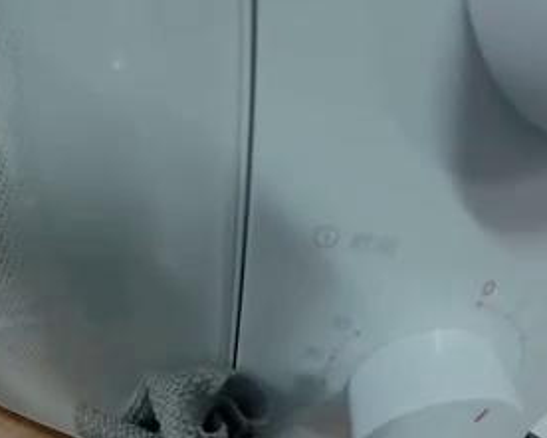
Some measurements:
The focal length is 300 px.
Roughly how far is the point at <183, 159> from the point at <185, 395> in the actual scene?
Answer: Approximately 74 mm.
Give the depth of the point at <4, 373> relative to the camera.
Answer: Approximately 98 mm.
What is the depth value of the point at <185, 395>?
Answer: Approximately 83 mm.
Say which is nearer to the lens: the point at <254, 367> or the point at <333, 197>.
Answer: The point at <333, 197>.
